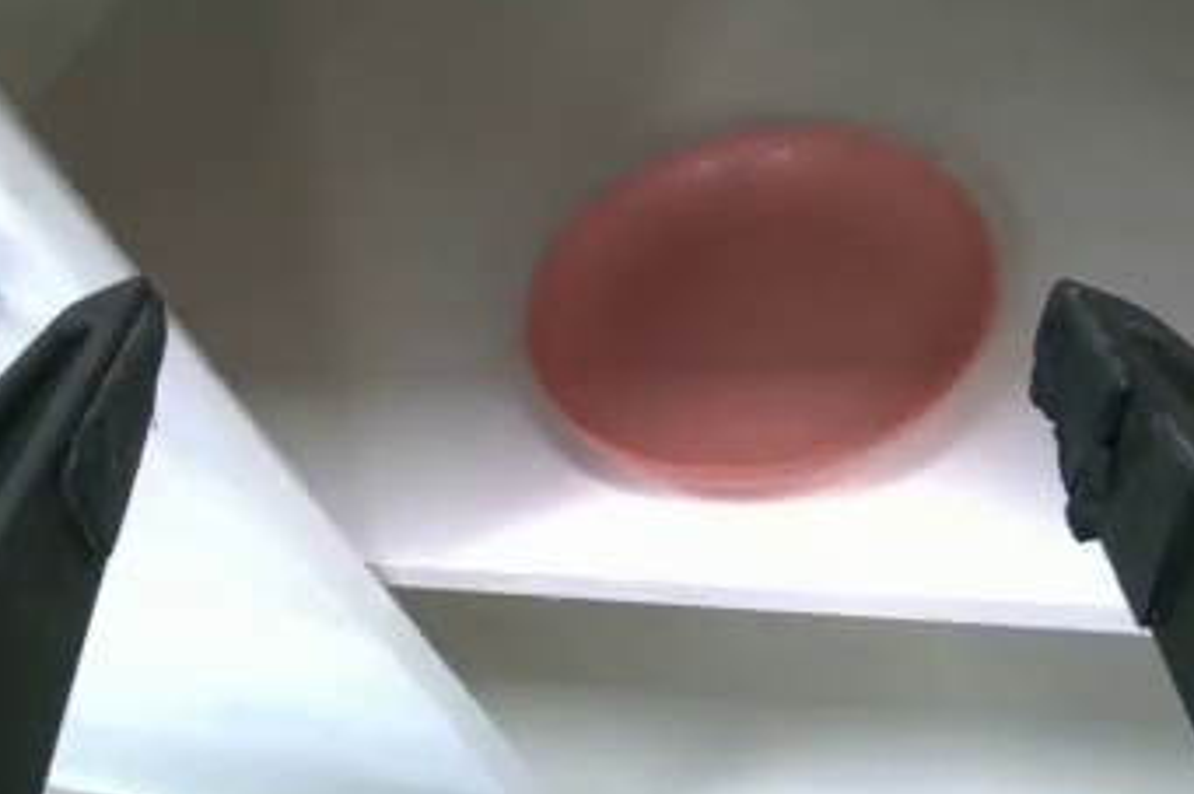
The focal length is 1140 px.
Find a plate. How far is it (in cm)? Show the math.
Pixel: (761, 299)
Edges: (526, 314), (996, 314)
Size in pixels = 996 - 526 = 470 px
True size ~ 16.8 cm
Distance from the camera = focal length * true size / size in pixels = 1140 * 16.8 / 470 = 40.7 cm
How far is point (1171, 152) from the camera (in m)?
0.396
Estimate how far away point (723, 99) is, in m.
0.497
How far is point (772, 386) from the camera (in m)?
0.381
